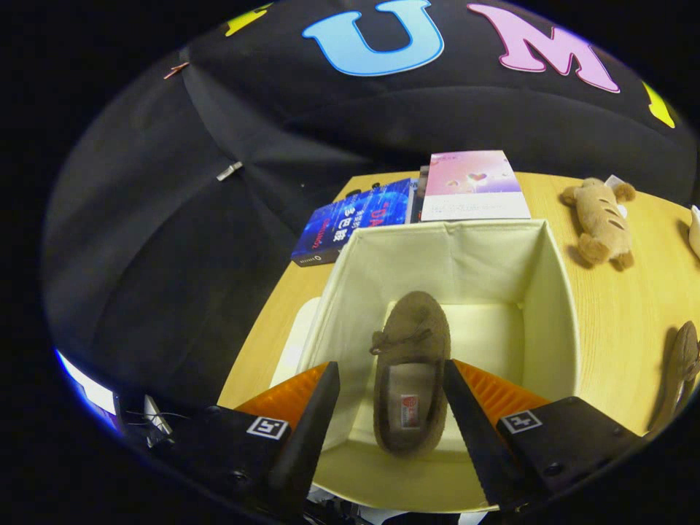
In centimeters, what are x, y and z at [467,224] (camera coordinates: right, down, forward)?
(10.4, -4.1, 19.5)

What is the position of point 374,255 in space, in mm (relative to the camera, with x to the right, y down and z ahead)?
(27, -9, 264)

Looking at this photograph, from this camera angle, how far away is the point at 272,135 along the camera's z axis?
2.215 ft

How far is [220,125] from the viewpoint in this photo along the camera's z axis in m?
0.618

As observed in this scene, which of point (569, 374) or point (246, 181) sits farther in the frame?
point (246, 181)

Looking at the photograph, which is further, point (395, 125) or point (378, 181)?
point (378, 181)

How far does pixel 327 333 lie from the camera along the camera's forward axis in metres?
0.191

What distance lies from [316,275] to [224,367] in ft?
1.917

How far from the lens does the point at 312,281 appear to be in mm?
461

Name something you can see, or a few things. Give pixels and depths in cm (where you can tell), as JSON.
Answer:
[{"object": "pink book", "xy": [475, 186], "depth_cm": 32.0}, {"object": "tan plush toy", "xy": [601, 221]}, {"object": "blue book", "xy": [354, 221], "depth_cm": 44.2}, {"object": "brown shoe", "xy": [411, 368]}, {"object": "open box", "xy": [554, 292], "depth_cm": 14.2}, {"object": "table", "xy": [629, 321]}]

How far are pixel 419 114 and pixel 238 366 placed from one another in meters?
0.772

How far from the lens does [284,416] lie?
0.081 metres

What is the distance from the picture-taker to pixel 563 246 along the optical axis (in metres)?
0.280

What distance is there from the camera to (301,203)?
886 millimetres

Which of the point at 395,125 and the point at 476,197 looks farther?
the point at 395,125

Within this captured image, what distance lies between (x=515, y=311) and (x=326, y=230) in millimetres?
379

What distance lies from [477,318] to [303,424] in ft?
0.894

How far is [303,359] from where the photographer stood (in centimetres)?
16.6
